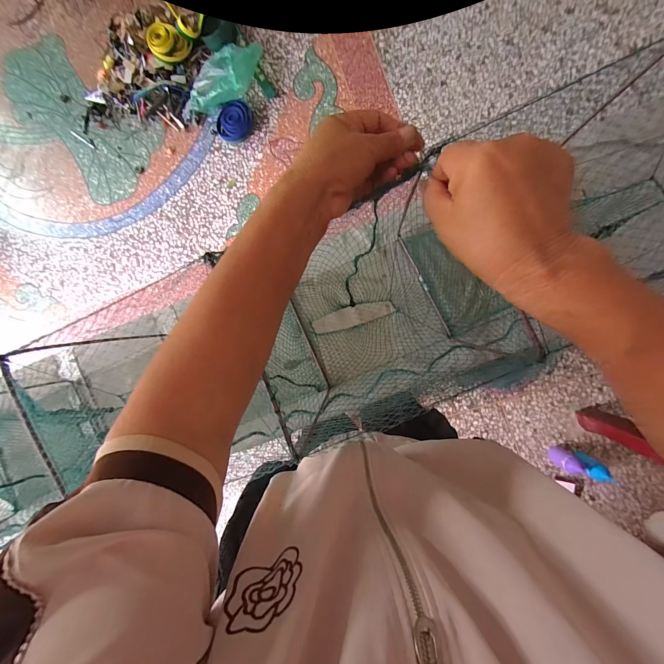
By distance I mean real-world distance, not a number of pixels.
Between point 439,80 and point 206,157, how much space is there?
0.954 meters

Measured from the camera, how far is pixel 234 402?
20.2cm

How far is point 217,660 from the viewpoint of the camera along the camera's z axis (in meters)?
0.135

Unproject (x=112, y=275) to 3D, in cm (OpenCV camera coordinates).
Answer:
(-94.0, -24.4, 129.5)

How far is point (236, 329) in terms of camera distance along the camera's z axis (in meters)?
0.197

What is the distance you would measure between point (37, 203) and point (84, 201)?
202 mm

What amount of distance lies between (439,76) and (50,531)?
1.546 meters

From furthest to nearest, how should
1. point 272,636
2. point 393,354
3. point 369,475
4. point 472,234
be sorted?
point 393,354 > point 369,475 > point 472,234 > point 272,636

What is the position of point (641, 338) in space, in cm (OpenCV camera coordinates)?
(16.3, 0.3, 15.9)

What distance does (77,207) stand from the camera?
4.333 feet

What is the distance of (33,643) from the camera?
0.373 feet

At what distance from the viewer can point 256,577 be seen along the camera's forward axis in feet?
0.578

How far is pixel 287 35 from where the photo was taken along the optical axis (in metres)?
1.204

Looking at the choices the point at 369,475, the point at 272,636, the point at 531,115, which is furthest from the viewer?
the point at 531,115

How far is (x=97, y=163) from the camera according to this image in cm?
130.3

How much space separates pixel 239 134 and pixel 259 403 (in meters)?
1.198

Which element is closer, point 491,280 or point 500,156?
point 500,156

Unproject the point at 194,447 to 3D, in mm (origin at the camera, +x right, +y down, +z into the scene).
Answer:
(-81, 68, 179)

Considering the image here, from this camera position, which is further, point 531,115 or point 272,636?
point 531,115

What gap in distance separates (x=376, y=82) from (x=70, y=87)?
1322mm

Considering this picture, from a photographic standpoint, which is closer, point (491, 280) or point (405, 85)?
point (491, 280)

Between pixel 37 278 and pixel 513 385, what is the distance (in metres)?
2.024

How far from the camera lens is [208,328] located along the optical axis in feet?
0.623
